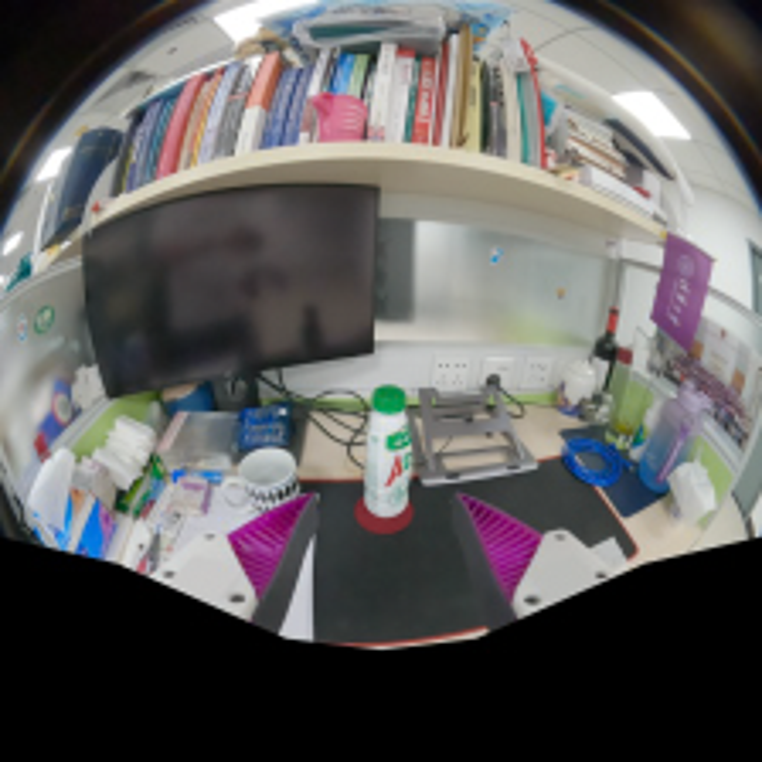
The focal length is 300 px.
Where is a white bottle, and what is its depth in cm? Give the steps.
Position in the image: (389, 460)
Endpoints: (369, 450), (409, 450)
Apparent size = 409 − 369 = 40 px
Physical size ≈ 5.1 cm
Depth = focal length × physical size ÷ apparent size = 300 × 5.1 ÷ 40 = 38.2 cm
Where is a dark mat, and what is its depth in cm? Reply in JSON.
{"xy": [382, 573], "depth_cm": 32.3}
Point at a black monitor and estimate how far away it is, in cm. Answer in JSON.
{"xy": [233, 284], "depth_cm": 41.4}
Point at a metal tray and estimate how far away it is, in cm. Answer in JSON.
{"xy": [467, 437], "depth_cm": 58.5}
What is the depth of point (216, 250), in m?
0.377
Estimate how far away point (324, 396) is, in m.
0.670
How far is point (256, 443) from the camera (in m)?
0.514
